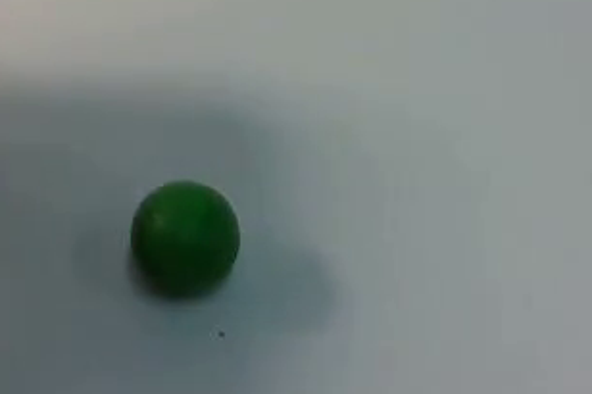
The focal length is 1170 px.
Prompt: distance camera the ball
Response: 17.7in

Prompt: I'm about to grab the ball. How wide is it?
Response: 1.7in

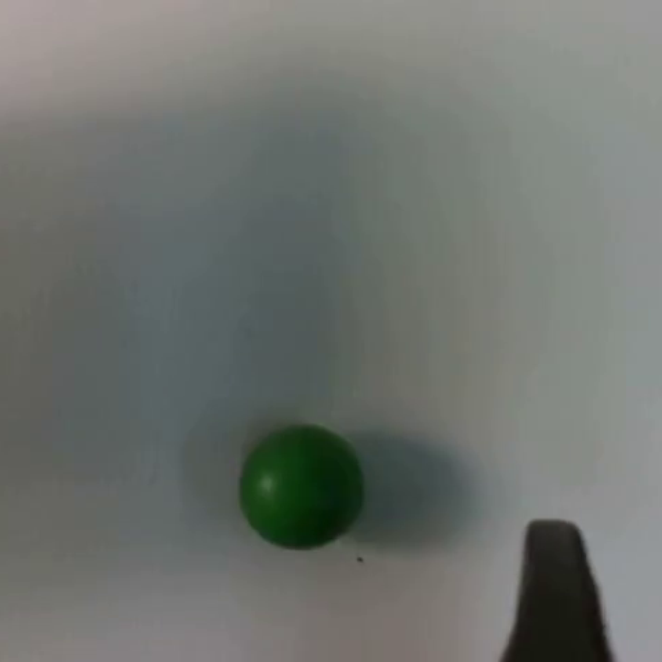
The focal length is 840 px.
Prompt: distance camera the ball
Response: 11.2in

